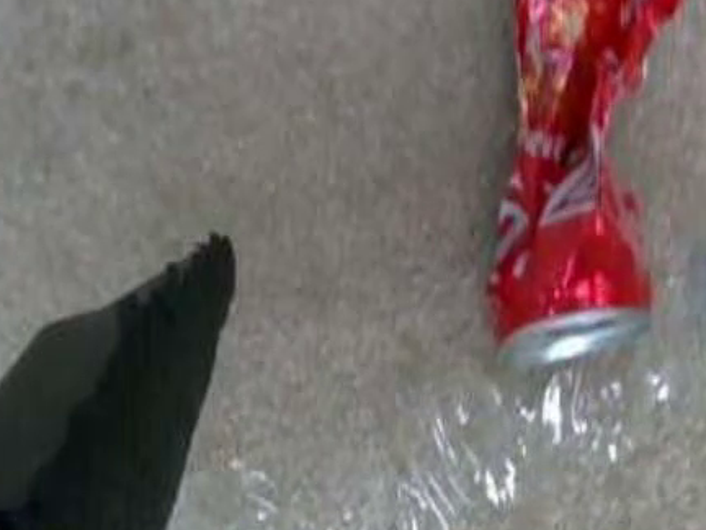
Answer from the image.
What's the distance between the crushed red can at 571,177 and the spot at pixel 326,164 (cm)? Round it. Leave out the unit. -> 9
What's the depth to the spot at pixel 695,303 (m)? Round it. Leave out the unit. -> 0.30
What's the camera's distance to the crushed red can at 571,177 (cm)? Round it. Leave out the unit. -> 26
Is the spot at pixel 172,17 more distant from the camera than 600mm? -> no
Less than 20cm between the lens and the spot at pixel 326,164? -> no
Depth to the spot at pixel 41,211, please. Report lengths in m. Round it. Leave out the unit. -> 0.29
